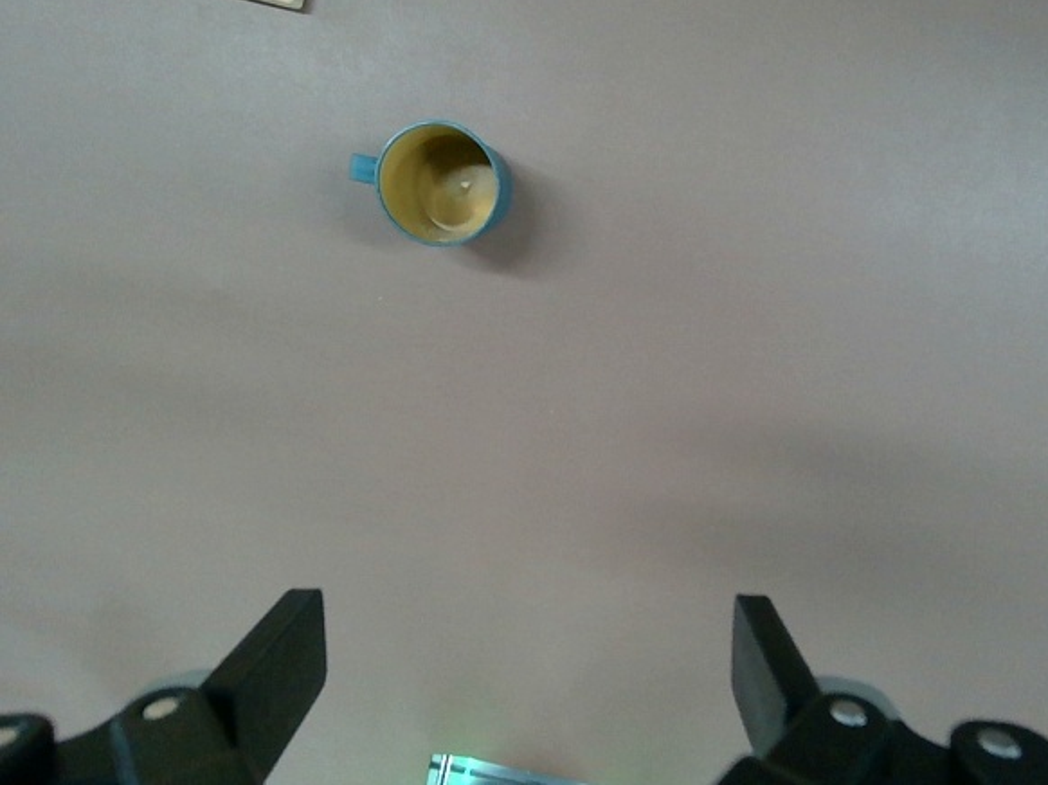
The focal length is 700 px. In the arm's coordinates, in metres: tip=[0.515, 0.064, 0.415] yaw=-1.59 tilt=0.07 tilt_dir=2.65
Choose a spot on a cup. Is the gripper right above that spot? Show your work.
Cup: pixel (442, 182)
Spot straight below the gripper: (579, 337)
Gap right in the picture ~ -0.106 m
Gap up in the picture ~ 0.125 m
Picture right, in the arm's axes = (cos(yaw), sin(yaw)) = (cos(-1.59), sin(-1.59)) = (-0.019, -1.000)
Picture up, in the arm's axes = (-sin(yaw), cos(yaw)) = (1.000, -0.019)
Move = gap right * picture right + gap up * picture up = -0.106 * (-0.019, -1.000) + 0.125 * (1.000, -0.019) = (0.127, 0.104) m
New position = tip + move = (0.515, 0.064) + (0.127, 0.104) = (0.642, 0.168) m
Distance to move = sqrt(0.127**2 + 0.104**2) = 0.164 m
Lined up (within 0.02 m)? 0.164 >= 0.02, so no
